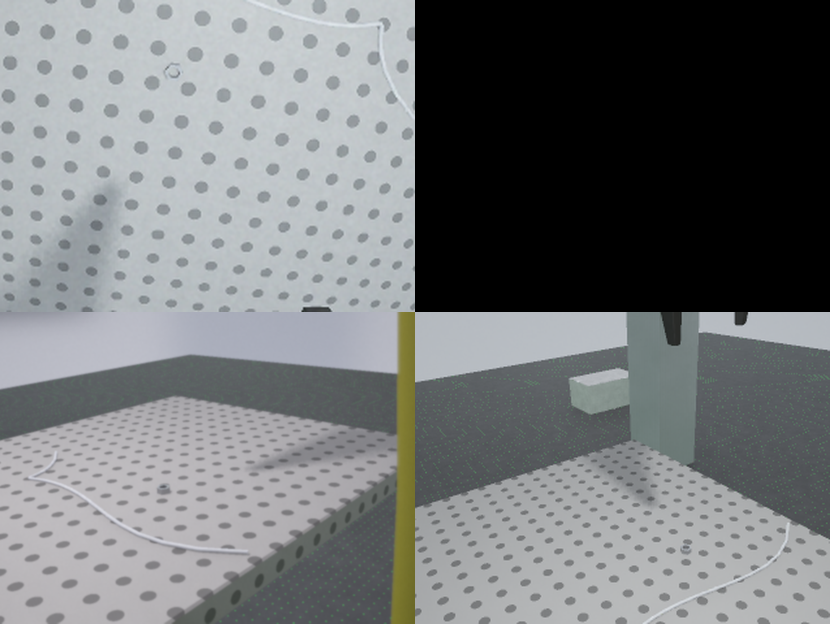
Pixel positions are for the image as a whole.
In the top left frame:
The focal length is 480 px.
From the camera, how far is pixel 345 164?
43.4 cm

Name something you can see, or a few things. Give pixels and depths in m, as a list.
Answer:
- nut (179, 75): 0.377 m

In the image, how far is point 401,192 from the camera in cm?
45.4

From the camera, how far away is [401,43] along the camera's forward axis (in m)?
0.383

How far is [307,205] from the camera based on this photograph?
1.482 feet

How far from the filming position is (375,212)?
46.2 cm

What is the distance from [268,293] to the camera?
0.502 meters

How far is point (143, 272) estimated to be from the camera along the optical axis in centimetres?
47.6
